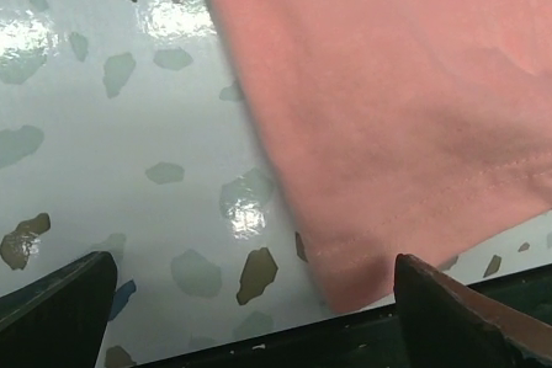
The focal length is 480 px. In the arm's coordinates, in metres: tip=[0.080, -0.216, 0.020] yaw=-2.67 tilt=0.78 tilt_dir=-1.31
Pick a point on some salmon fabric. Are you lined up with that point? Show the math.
Salmon fabric: at (447, 49)
Where the gripper would land, going straight down: (246, 258)
Error right in the image ≈ 0.069 m
Error up in the image ≈ 0.071 m
Image right, in the arm's axes = (cos(yaw), sin(yaw)) = (cos(-2.67), sin(-2.67)) = (-0.891, -0.454)
Image up, in the arm's axes = (-sin(yaw), cos(yaw)) = (0.454, -0.891)
Move = error right × image right + error up × image up = 0.069 × (-0.891, -0.454) + 0.071 × (0.454, -0.891) = (-0.029, -0.095) m
New position = tip + move = (0.080, -0.216) + (-0.029, -0.095) = (0.051, -0.311) m
Length of the move = √((-0.029)² + (-0.095)²) = 0.099 m
Lined up (within 0.02 m)? 0.099 ≥ 0.02, so no
